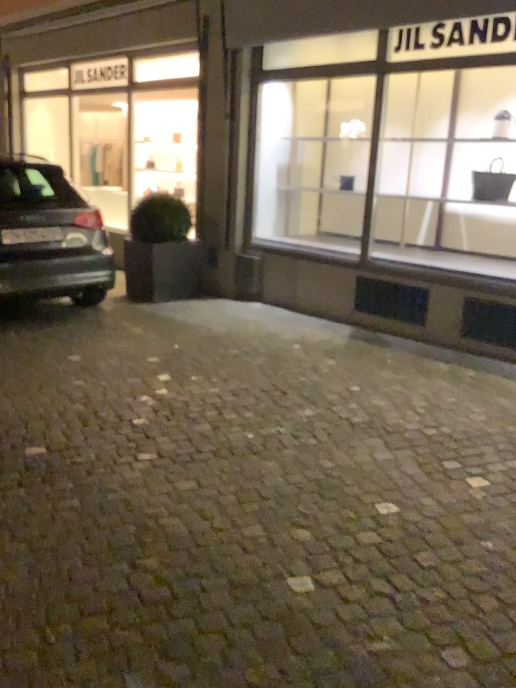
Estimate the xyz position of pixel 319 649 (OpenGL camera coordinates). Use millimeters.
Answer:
(181, -905, -2211)

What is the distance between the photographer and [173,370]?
496 centimetres

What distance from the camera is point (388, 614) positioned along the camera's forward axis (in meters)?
2.39

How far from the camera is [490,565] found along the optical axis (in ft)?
8.81

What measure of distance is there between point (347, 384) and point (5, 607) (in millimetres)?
2728

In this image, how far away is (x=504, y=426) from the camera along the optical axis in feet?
13.3

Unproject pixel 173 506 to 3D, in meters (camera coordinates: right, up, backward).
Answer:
(-0.35, -0.68, -3.10)

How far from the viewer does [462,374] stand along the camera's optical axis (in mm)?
4930

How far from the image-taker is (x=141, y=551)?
8.99ft

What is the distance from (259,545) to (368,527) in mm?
449

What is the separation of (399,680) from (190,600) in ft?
2.37

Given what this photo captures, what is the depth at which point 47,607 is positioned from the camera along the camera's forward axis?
2.40 m

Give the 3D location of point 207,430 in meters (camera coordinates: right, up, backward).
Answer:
(-0.27, -0.46, -3.96)

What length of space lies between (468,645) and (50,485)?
73.5 inches

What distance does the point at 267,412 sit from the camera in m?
4.22

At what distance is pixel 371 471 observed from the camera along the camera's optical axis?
346 centimetres
